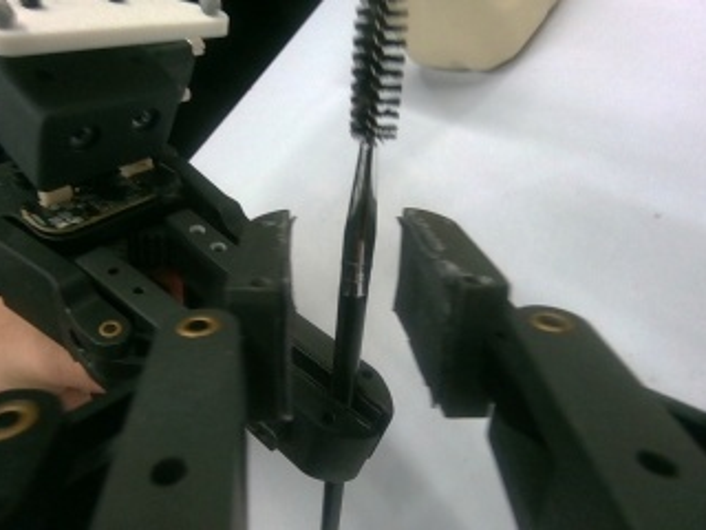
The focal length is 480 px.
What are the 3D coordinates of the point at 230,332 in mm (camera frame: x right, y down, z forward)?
(-19, 10, 73)

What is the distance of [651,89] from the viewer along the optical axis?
21.6cm

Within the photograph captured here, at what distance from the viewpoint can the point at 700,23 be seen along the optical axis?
0.22 metres

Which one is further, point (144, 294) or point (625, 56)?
point (625, 56)

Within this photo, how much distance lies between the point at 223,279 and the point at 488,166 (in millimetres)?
157

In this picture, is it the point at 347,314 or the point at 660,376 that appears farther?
the point at 660,376

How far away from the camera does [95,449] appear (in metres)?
0.06

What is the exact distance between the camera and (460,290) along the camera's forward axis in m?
0.08

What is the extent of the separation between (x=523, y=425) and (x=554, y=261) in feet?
0.48

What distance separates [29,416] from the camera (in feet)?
0.19

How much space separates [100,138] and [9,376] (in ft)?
0.29

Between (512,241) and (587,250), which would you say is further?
(512,241)

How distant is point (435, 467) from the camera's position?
0.19 metres

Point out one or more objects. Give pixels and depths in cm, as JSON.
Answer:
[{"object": "cup", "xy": [484, 27], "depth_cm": 24.7}, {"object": "stem", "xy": [354, 255], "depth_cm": 9.4}]

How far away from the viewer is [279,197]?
33.4cm

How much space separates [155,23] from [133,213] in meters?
0.05

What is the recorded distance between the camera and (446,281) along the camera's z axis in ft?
0.27

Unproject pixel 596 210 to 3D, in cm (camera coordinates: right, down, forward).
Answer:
(9.8, -2.2, 20.2)
